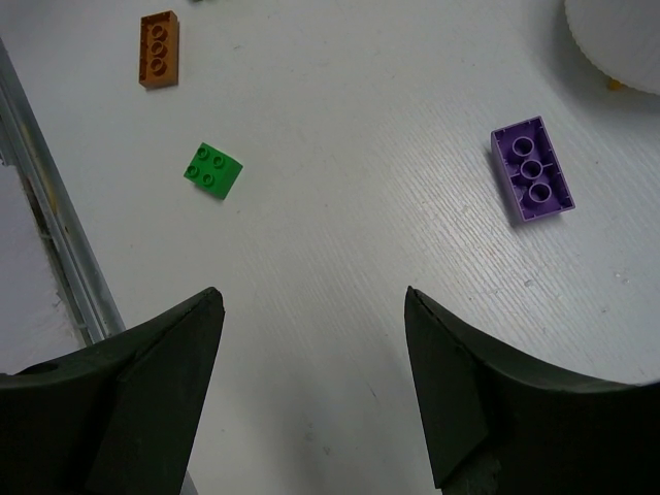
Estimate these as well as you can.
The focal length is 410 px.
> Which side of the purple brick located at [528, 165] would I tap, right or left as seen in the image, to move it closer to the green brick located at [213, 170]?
Right.
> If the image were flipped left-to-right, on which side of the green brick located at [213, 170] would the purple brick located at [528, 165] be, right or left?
Left.
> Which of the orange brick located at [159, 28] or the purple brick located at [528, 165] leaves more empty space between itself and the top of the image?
The purple brick.
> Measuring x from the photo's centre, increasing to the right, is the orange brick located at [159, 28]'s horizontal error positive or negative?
Negative.
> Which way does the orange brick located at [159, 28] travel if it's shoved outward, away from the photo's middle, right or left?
Left.
